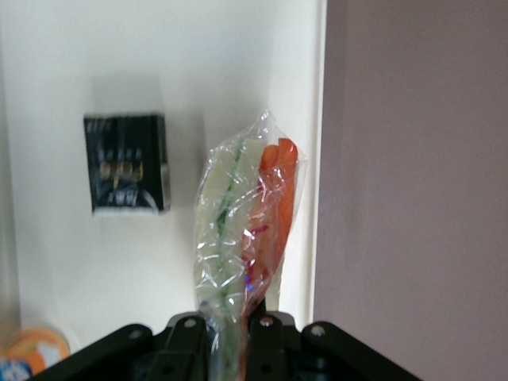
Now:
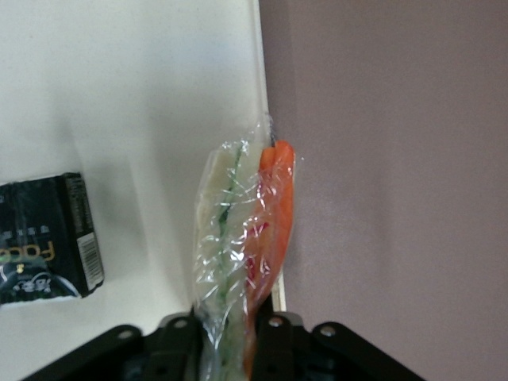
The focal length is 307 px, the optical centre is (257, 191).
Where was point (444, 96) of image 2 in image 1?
[466, 89]
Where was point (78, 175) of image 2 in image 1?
[163, 118]
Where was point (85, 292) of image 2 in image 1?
[161, 208]
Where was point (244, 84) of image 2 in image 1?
[303, 60]
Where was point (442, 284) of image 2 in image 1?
[443, 246]
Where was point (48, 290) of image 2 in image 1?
[134, 200]
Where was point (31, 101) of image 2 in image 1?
[132, 55]
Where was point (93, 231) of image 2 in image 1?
[167, 164]
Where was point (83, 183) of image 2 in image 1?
[165, 125]
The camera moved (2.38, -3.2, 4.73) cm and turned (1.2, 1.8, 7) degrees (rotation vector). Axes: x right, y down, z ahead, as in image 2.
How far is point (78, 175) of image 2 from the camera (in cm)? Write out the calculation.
Match in image 1: (163, 118)
Lens distortion: small
With the camera's turn undone = (163, 118) rotated by (-1.2, -1.8, -7) degrees = (145, 137)
Parallax in x = 145 - 78 = 67 px
Pixels from centre = 145 - 257 = -112 px
Depth = (focal length * move right - pixels from centre * move ahead) / parallax = (307 * 2.38 - (-112) * 4.73) / 67 = (730.66 - (-529.76)) / 67 = 1260.42 / 67 = 18.8 cm
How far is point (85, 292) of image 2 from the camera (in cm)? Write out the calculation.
Match in image 1: (161, 208)
Lens distortion: small
With the camera's turn undone = (161, 208) rotated by (-1.2, -1.8, -7) degrees = (153, 227)
Parallax in x = 153 - 85 = 68 px
Pixels from centre = 153 - 257 = -104 px
Depth = (focal length * move right - pixels from centre * move ahead) / parallax = (307 * 2.38 - (-104) * 4.73) / 68 = (730.66 - (-491.92)) / 68 = 1222.58 / 68 = 18.0 cm
